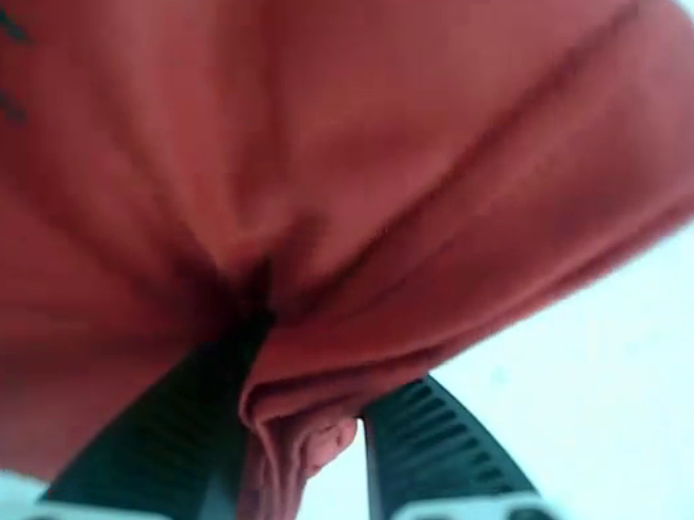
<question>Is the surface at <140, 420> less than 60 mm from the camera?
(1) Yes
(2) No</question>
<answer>2</answer>
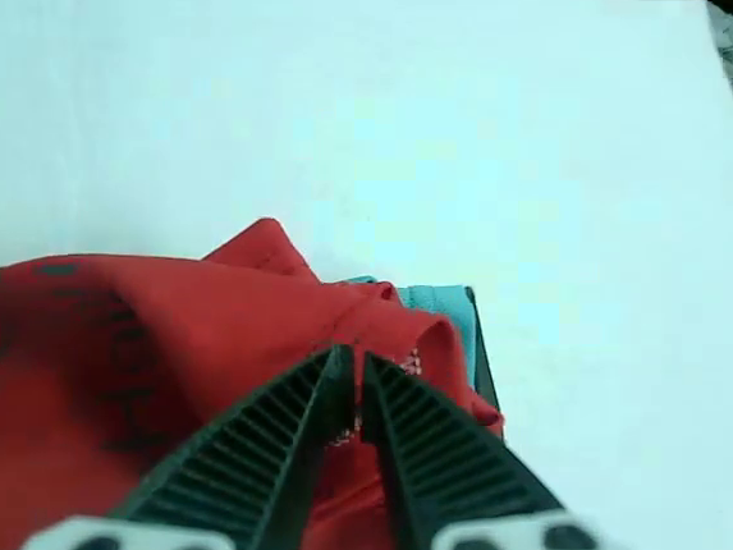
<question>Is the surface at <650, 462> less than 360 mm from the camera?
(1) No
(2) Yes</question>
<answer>2</answer>
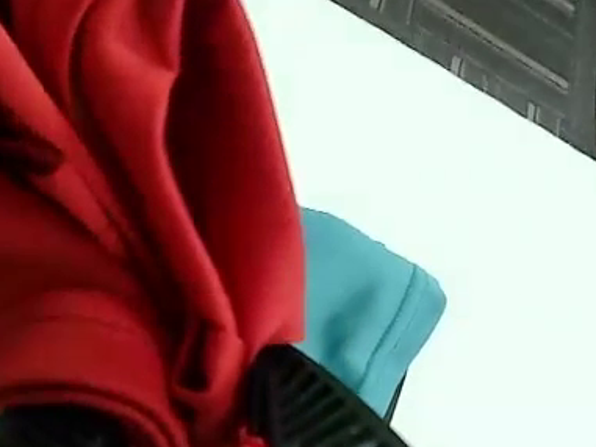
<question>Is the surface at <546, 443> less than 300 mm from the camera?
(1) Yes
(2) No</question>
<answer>2</answer>
